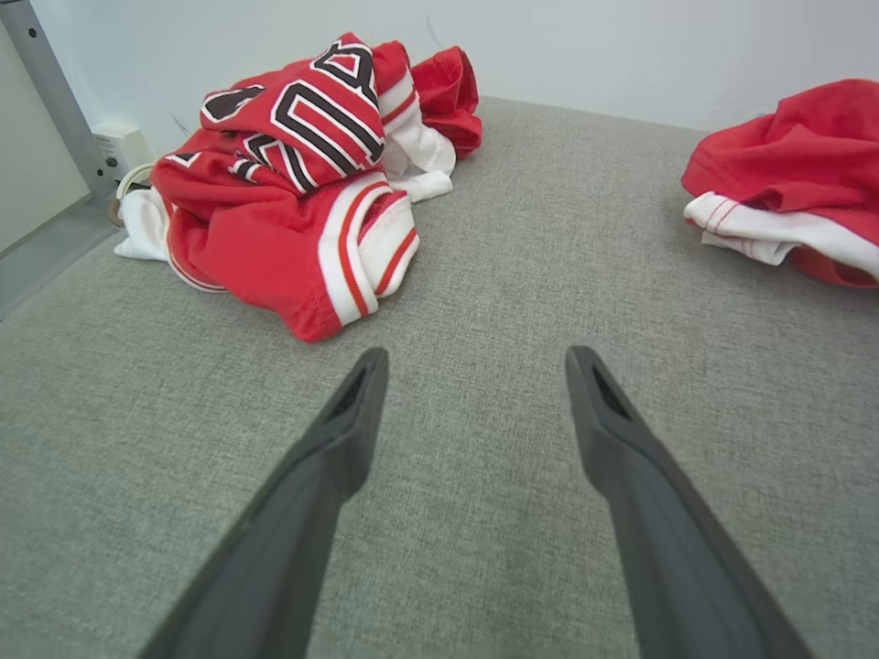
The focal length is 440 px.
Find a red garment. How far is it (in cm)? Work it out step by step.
Position in the image: (446, 81)
Edge pixels: (438, 53), (463, 157)
Size in the image = √((463 - 438)² + (157 - 53)²) = 107 px
Real size ≈ 6.1 cm
Depth = focal length × real size / size in the image = 440 × 6.1 / 107 = 25.1 cm
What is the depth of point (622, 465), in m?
0.07
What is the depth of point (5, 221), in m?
0.57
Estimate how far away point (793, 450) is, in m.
0.15
